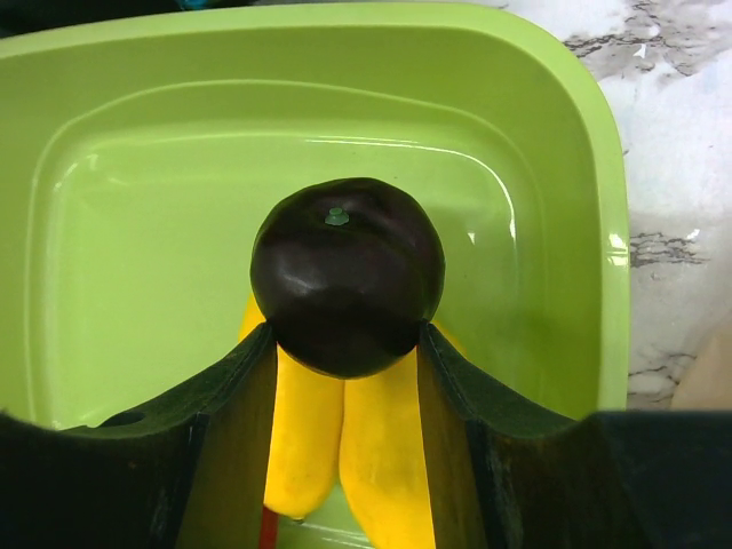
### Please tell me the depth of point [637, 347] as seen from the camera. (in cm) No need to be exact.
20 cm

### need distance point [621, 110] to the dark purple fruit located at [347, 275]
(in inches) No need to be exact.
6 in

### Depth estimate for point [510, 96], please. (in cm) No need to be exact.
17 cm

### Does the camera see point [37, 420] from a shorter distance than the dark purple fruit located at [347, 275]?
no

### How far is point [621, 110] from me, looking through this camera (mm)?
201 mm

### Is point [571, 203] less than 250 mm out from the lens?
yes

